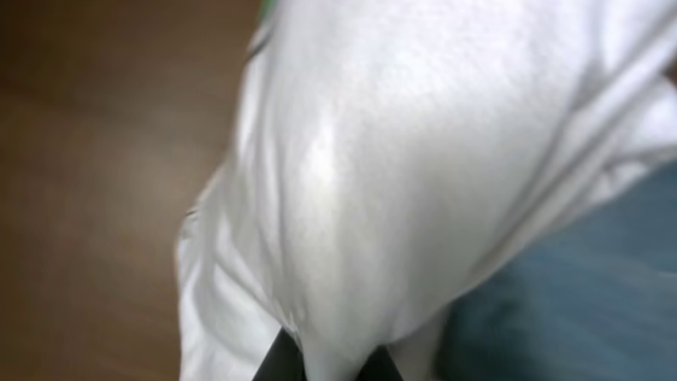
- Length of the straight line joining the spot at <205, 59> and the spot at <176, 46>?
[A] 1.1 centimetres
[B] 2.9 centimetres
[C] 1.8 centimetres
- [B]
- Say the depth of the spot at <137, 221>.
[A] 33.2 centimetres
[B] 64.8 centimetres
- [A]
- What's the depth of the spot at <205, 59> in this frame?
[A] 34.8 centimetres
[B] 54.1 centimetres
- [A]
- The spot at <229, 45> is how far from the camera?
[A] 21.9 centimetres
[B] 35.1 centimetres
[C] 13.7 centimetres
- [B]
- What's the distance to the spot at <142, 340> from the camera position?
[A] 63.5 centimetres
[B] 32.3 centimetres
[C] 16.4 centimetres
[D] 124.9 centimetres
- [B]
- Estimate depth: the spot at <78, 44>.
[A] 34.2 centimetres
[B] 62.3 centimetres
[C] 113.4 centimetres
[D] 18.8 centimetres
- [A]
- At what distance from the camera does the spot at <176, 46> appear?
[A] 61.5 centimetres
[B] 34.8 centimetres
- [B]
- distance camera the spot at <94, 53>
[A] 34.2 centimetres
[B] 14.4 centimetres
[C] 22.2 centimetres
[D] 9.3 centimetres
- [A]
